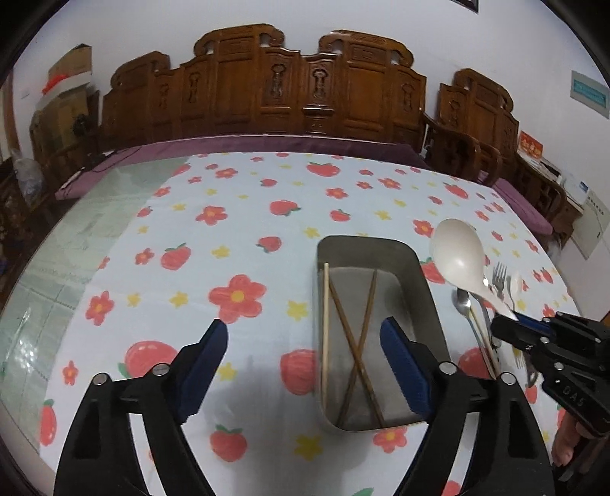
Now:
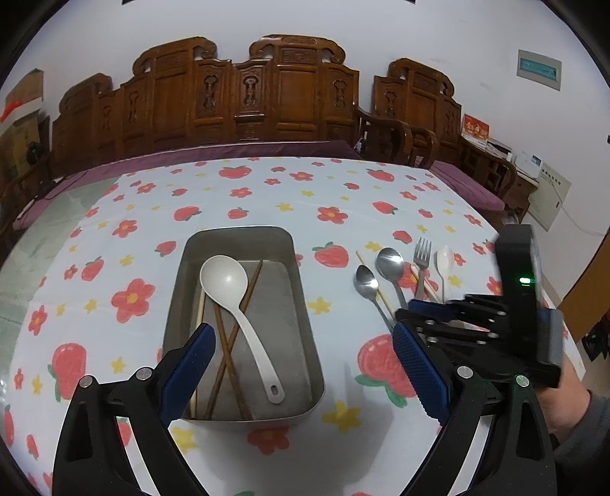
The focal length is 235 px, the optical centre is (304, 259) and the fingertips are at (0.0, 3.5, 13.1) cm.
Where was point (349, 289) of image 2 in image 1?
[449, 305]
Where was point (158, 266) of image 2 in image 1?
[265, 263]
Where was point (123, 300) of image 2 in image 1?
[225, 297]
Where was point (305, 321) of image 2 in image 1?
[438, 335]
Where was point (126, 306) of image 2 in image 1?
[230, 304]
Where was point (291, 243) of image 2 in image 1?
[415, 259]
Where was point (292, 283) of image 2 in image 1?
[411, 296]
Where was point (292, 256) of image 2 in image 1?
[418, 272]
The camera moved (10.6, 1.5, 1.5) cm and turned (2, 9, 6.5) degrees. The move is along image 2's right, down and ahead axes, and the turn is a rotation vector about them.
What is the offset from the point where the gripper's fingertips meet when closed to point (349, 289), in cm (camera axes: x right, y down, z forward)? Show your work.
In image 1: (449, 305)
Lens distortion: too large to triangulate
Depth by eye ≈ 28.6 cm
Right of the camera ≈ 5.6 cm
Down from the camera ≈ 3.8 cm
Offset = (right, down, depth) - fingertips = (5.6, 3.8, 28.6) - (0.0, 3.5, 13.1) = (5.6, 0.3, 15.5) cm
Is that point where the fingertips would close? no
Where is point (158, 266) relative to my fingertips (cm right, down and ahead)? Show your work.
In image 1: (265, 263)
Lens distortion: too large to triangulate
Depth by eye ≈ 28.4 cm
Right of the camera ≈ -20.5 cm
Down from the camera ≈ 1.0 cm
Offset = (right, down, depth) - fingertips = (-20.5, 1.0, 28.4) - (0.0, 3.5, 13.1) = (-20.5, -2.5, 15.3) cm
Is that point where the fingertips would close? no
